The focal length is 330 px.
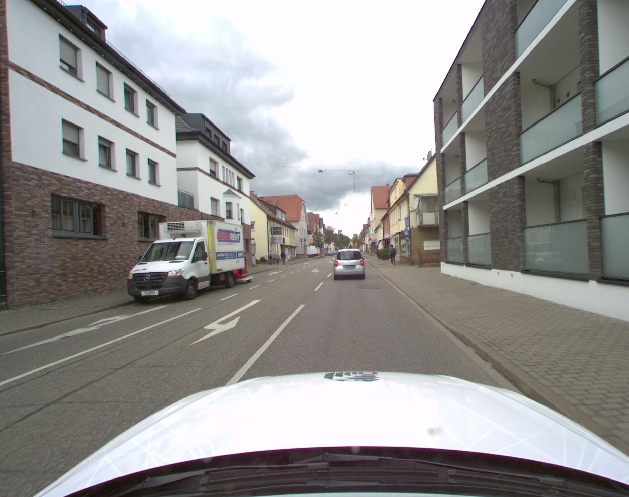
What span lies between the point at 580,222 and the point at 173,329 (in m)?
8.99

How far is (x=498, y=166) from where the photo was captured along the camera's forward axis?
386 inches

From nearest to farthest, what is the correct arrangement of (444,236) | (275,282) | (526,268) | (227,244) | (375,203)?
(526,268) < (227,244) < (444,236) < (275,282) < (375,203)

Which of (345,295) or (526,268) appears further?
(345,295)

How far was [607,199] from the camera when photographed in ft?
18.9

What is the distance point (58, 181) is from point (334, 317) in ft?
35.8

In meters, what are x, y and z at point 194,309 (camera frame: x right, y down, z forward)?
(-3.57, 1.82, 10.30)

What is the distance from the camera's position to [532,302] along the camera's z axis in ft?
24.4

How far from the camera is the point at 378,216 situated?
6769cm

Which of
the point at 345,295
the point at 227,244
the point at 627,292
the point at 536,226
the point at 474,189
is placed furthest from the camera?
the point at 227,244

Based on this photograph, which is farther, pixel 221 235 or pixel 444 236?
pixel 444 236

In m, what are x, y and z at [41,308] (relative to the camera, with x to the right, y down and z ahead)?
(-8.53, 1.88, 11.26)

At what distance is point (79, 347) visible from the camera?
658 cm

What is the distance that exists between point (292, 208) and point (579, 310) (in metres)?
66.1

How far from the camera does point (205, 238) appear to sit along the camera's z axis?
1363 centimetres

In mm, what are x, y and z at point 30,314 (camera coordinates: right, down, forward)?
(-8327, 1921, 10607)

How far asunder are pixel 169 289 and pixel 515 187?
11.1 meters

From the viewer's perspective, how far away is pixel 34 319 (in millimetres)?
9886

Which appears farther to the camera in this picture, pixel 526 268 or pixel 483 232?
pixel 483 232

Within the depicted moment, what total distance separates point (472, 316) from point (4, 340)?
33.3 ft

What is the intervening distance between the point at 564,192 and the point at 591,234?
405 cm

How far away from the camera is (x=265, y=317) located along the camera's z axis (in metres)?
8.13

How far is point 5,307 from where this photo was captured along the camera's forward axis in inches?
410
